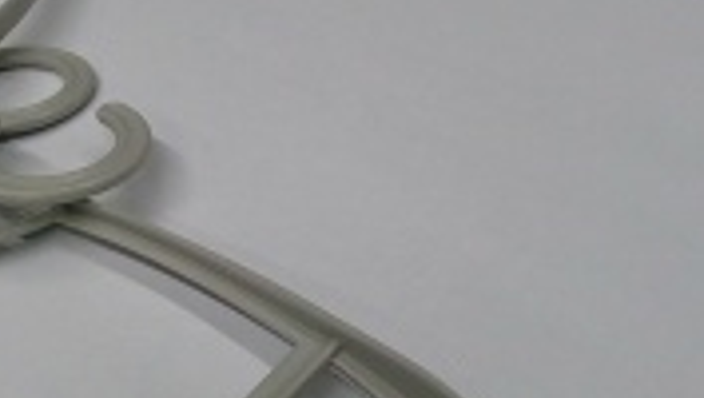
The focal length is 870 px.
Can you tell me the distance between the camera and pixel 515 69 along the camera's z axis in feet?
1.13

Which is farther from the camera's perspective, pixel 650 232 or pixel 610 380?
pixel 650 232

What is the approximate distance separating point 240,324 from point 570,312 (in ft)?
0.30

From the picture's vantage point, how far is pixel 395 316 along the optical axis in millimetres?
242

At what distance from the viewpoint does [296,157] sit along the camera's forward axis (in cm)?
30.1

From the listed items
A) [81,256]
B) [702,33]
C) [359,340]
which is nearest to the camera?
[359,340]

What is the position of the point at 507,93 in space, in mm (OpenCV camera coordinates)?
(58, -40, 332)

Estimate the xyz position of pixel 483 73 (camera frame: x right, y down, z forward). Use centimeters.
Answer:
(5.1, -4.9, 34.2)

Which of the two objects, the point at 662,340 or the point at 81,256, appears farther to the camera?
the point at 81,256

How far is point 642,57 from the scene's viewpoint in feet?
1.15

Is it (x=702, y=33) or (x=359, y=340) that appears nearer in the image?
(x=359, y=340)

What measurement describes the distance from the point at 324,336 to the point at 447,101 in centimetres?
13.1

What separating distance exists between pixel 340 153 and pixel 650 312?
114mm

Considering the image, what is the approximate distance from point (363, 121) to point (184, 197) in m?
0.07

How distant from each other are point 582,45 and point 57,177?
0.22 m

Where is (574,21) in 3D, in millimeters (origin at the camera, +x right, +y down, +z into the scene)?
(94, -75, 374)

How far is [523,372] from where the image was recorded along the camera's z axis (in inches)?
8.94

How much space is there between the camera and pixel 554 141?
0.31 metres

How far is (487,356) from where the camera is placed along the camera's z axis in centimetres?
23.1

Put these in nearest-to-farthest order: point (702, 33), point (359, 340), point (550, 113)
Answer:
1. point (359, 340)
2. point (550, 113)
3. point (702, 33)

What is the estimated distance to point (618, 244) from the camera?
0.27 meters

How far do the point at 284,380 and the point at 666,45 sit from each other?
0.23 metres

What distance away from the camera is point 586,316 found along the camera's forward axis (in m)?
0.24
